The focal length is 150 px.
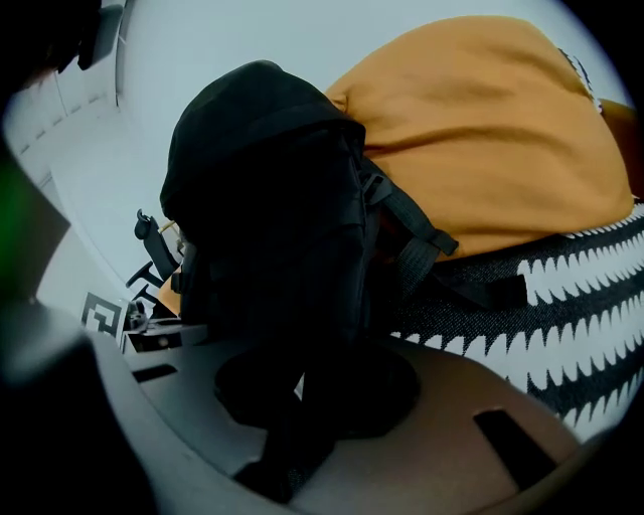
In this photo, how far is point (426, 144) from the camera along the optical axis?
13.2cm

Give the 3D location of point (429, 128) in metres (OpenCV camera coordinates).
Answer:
(0.123, -0.145, 0.123)

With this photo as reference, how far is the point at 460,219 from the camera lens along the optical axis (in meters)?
0.116

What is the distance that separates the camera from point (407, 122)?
137mm

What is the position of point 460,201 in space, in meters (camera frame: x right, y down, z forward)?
(0.135, -0.051, 0.114)

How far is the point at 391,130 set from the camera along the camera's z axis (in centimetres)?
15.4

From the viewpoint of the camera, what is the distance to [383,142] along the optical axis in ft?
0.537

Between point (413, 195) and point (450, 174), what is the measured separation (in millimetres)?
47

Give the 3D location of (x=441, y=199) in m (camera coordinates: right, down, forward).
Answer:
(0.120, -0.055, 0.126)

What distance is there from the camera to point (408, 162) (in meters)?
0.145

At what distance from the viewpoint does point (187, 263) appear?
0.569ft

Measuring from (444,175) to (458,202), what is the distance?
33 mm

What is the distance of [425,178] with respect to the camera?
13.5cm

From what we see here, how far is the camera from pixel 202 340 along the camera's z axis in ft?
0.530
